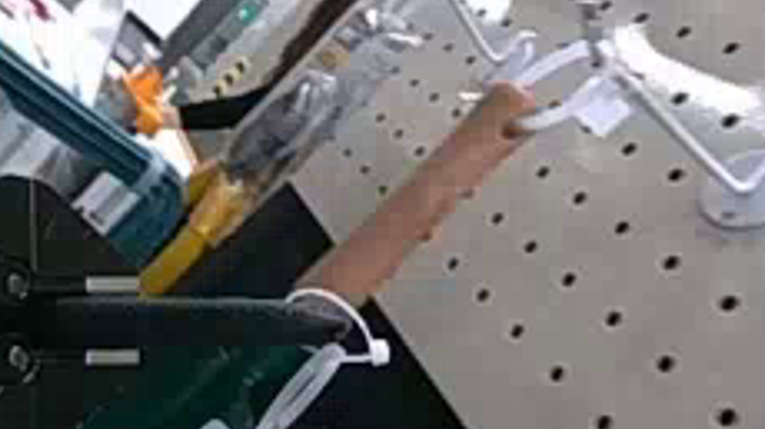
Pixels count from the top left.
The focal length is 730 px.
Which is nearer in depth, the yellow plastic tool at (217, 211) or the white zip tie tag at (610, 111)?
white zip tie tag
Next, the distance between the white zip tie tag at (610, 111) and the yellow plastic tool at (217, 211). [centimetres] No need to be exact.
19
